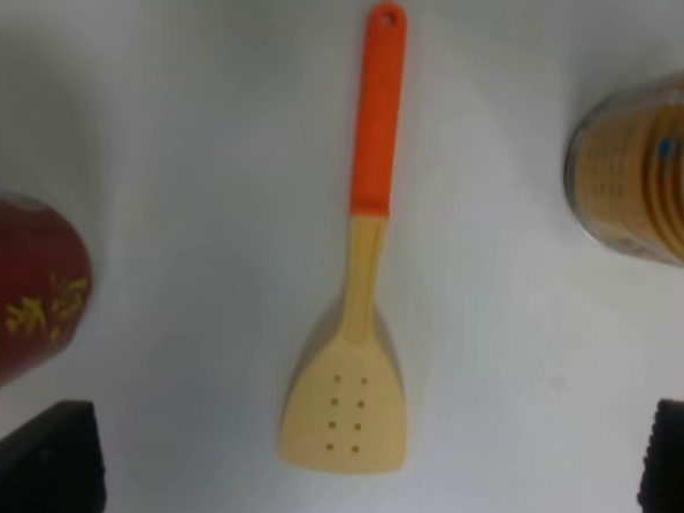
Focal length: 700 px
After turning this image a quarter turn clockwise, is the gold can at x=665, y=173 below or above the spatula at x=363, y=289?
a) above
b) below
b
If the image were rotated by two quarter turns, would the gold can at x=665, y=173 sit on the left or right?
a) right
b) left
b
